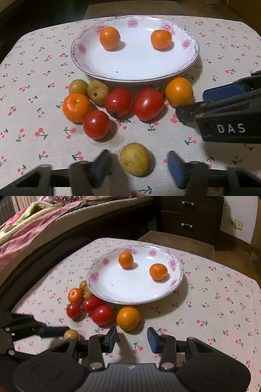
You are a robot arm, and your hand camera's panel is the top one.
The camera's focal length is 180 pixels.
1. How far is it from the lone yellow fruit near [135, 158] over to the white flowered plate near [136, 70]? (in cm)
About 13.0 centimeters.
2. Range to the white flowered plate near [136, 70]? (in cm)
About 23.5 centimeters.
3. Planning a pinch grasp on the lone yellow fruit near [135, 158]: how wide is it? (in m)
About 0.028 meters.
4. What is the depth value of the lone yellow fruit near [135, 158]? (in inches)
About 5.8 inches.
